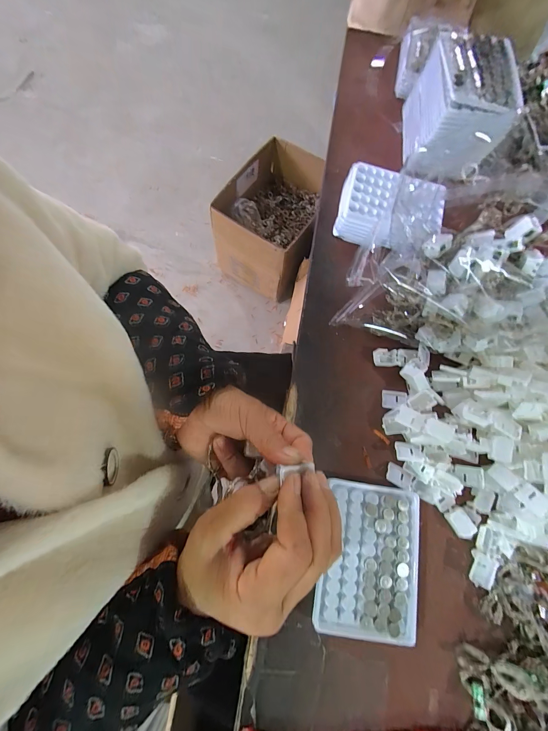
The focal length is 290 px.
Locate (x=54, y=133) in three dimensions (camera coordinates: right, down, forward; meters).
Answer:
(-0.914, -0.967, 1.225)

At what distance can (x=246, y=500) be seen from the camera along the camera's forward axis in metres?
0.19

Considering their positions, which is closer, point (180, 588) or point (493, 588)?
point (180, 588)

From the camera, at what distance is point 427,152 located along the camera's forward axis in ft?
1.33

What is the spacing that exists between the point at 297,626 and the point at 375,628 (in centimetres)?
7.2

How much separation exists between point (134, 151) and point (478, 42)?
1437 mm

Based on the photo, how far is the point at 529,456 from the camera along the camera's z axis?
0.30 meters

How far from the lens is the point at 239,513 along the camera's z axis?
19.1 cm

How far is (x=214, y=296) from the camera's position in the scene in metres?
1.17

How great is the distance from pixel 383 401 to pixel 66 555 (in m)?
0.31

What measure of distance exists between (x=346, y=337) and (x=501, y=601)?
0.31 metres

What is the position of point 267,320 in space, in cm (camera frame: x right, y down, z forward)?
(-2.5, -17.4, 113.6)

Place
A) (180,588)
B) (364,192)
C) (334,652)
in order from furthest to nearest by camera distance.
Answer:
(364,192) > (334,652) > (180,588)

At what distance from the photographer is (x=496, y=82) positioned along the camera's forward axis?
13.89 inches

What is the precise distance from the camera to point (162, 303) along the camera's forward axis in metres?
0.30

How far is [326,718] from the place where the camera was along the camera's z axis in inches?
10.30

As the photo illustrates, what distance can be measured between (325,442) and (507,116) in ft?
1.45

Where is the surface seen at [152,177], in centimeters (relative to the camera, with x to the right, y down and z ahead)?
(-53.6, -83.0, 129.9)

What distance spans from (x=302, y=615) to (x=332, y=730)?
8.9cm

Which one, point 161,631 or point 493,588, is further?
point 493,588

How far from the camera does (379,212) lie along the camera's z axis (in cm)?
37.5

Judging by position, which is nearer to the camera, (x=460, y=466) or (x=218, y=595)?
(x=218, y=595)

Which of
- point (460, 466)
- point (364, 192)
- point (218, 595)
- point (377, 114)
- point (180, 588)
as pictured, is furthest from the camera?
point (377, 114)
